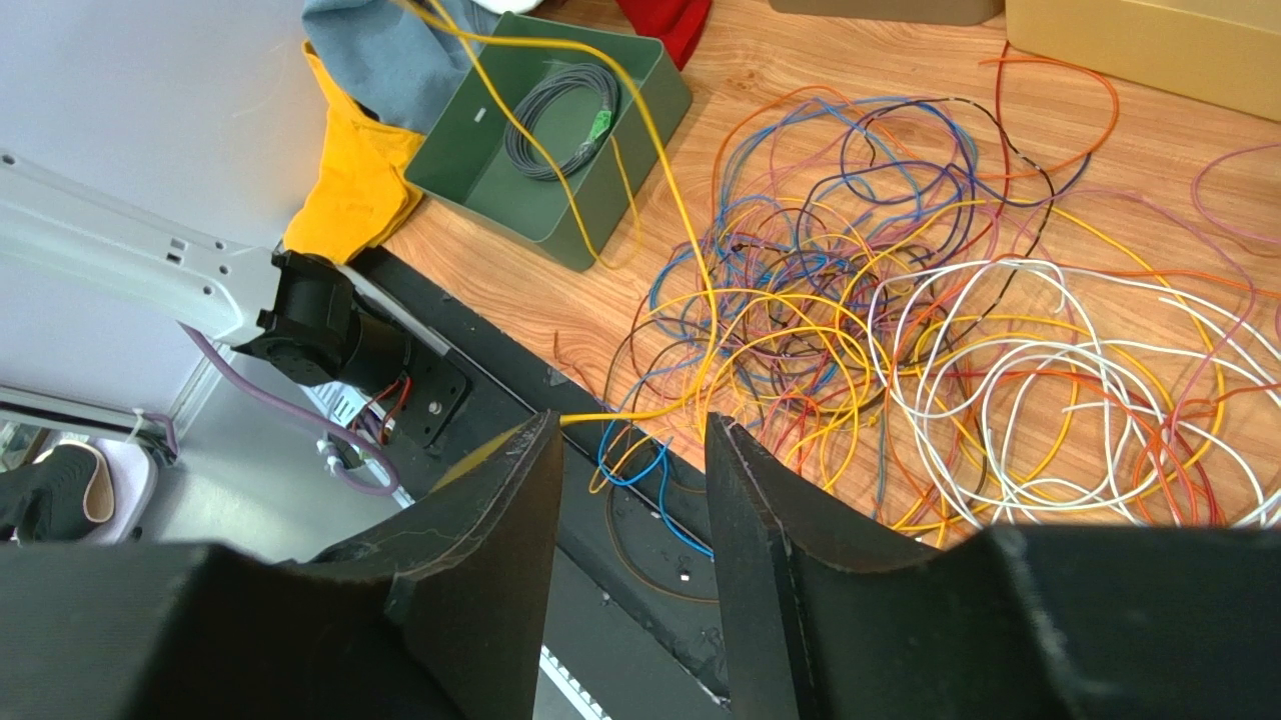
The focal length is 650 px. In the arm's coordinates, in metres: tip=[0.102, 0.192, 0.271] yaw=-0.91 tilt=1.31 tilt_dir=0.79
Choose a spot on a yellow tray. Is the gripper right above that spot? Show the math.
Yellow tray: at (1194, 48)
Going straight down, the gripper lands at: (850, 546)
Gap right in the picture ≈ 0.208 m
Gap up in the picture ≈ 0.227 m
Picture right, in the arm's axes = (cos(yaw), sin(yaw)) = (cos(-0.91), sin(-0.91)) = (0.614, -0.790)
Picture up, in the arm's axes = (-sin(yaw), cos(yaw)) = (0.790, 0.614)
Move = gap right × picture right + gap up × picture up = 0.208 × (0.614, -0.790) + 0.227 × (0.790, 0.614) = (0.307, -0.025) m
Goal = tip + move = (0.102, 0.192) + (0.307, -0.025) = (0.409, 0.167) m
Distance to move = √(0.307² + (-0.025)²) = 0.308 m
Lined up (within 0.02 m)? 0.308 ≥ 0.02, so no
